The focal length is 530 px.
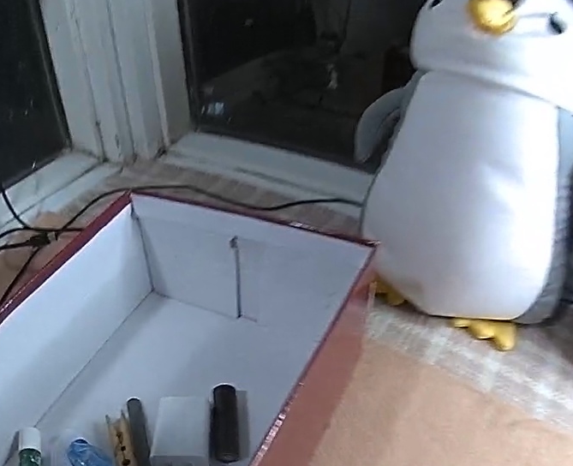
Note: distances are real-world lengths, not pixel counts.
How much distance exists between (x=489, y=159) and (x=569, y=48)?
0.344 ft

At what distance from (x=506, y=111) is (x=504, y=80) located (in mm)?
22

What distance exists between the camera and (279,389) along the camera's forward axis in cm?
35.7

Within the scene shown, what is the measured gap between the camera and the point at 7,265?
48.9 centimetres

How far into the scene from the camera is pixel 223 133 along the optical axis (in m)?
0.660

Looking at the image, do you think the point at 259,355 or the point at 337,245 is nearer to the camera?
the point at 337,245

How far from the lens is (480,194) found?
0.360 meters

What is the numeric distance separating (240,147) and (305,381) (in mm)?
441

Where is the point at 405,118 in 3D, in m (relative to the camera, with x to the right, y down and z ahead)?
(0.092, -0.093, 0.401)

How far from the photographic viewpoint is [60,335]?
33.8 centimetres

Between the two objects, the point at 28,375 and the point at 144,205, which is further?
the point at 144,205

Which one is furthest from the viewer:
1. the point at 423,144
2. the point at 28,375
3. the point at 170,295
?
the point at 170,295

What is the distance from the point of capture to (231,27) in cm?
57.6

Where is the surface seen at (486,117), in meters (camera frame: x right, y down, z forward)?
(0.137, -0.087, 0.345)

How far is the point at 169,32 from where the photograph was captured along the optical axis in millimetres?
591

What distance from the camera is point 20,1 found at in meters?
0.516

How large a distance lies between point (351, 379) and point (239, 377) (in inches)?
3.17

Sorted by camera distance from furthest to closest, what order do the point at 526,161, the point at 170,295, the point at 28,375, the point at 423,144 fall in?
the point at 170,295
the point at 423,144
the point at 526,161
the point at 28,375

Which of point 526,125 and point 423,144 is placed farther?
point 423,144

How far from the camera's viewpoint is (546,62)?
1.046 ft

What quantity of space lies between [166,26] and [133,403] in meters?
0.443

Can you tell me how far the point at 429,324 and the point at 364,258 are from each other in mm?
124

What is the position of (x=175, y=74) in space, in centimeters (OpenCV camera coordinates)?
(-12.8, -20.1, 62.6)
